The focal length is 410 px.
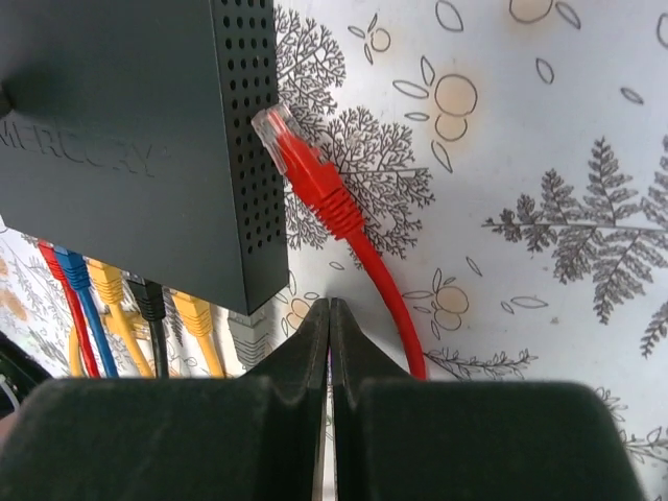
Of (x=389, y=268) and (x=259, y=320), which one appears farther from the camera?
(x=259, y=320)

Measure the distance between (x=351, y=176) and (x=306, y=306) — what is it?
0.06m

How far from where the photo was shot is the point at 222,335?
196 mm

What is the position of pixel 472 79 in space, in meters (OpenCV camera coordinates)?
(0.034, -0.043, 0.099)

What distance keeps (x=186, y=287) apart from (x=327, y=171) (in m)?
0.07

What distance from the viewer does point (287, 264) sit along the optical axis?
0.15 meters

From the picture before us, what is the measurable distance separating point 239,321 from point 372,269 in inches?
2.33

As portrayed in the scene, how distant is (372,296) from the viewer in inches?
5.61

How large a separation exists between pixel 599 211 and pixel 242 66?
10.0 cm

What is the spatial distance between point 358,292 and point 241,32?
0.09m

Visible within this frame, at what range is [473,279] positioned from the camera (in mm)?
121

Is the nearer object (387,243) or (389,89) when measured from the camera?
(389,89)

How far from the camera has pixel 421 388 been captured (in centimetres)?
3.3

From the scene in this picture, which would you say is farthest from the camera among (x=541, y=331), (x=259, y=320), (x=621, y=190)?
(x=259, y=320)

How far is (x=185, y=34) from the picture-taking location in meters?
0.10

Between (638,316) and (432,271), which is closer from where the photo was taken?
(638,316)

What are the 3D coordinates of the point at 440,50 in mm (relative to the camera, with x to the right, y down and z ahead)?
(26, -50, 100)

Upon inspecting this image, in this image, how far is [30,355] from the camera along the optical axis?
0.35m

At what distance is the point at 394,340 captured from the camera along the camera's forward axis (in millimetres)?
146

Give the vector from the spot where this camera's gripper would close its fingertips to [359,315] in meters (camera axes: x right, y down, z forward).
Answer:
(0.011, 0.003, 0.000)

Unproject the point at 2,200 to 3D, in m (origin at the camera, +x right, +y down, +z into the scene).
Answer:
(-0.160, -0.026, 0.195)

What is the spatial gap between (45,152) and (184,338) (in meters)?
0.11

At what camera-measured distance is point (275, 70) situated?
0.403ft

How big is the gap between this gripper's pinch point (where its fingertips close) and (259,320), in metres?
0.03

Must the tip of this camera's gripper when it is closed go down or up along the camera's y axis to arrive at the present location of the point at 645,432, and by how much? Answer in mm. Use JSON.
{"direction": "down", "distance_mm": 31}

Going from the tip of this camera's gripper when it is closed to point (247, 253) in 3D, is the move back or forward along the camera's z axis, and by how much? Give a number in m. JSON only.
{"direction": "back", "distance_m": 0.018}

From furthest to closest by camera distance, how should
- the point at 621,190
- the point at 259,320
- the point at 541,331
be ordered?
the point at 259,320 → the point at 541,331 → the point at 621,190
